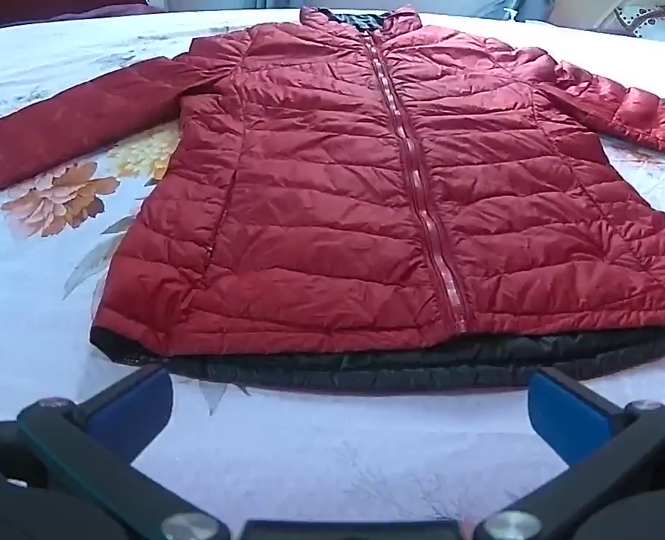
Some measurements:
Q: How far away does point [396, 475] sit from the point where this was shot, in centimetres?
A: Approx. 27.4 cm.
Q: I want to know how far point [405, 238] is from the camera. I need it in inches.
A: Approx. 15.3 in.
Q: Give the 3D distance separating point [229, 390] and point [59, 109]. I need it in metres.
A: Approx. 0.415 m.
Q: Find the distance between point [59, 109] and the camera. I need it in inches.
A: Approx. 21.2 in.
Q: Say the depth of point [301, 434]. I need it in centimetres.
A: Approx. 29.3 cm.
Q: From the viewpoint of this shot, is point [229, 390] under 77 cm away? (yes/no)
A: Yes.
